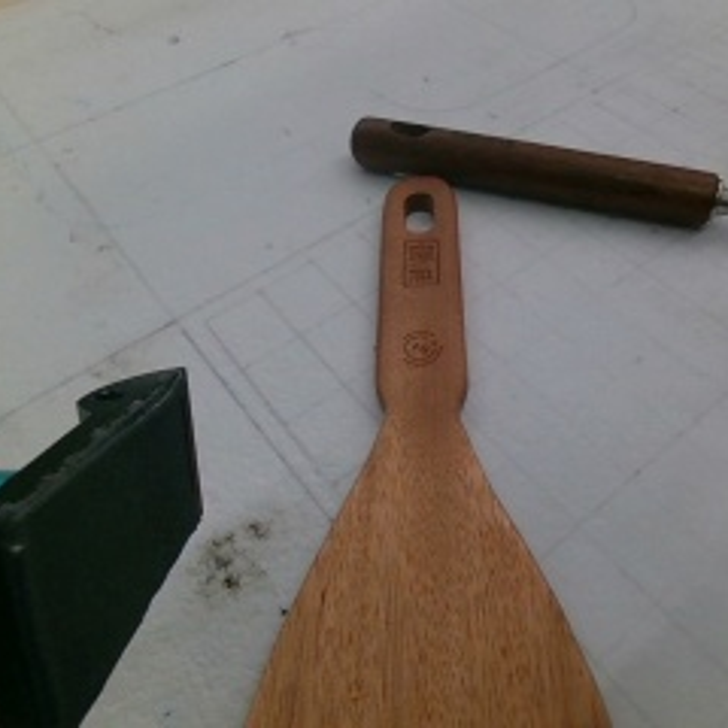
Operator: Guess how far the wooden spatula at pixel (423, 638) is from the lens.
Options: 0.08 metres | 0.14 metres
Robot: 0.14 metres
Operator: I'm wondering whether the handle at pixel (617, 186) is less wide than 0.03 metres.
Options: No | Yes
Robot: Yes
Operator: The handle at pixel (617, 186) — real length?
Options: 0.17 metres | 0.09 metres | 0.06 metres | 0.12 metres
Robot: 0.12 metres
